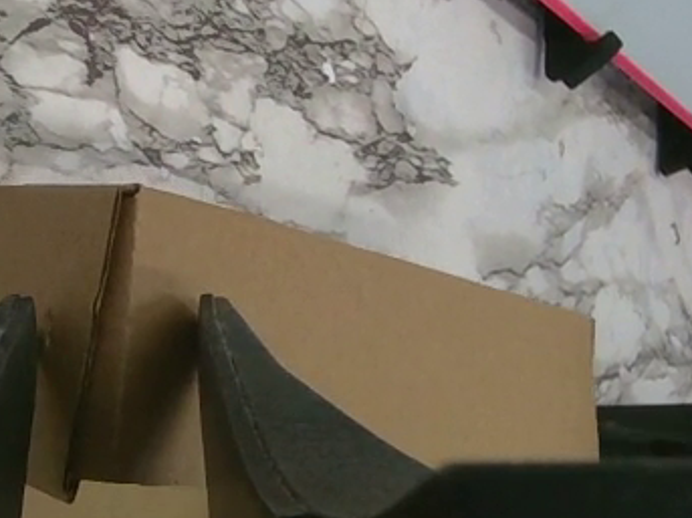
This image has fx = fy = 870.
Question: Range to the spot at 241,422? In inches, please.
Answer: 3.6in

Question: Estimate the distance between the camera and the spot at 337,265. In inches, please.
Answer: 7.1in

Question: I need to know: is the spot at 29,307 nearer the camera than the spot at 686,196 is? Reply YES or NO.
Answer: YES

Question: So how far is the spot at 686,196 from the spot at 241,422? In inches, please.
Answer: 22.1in

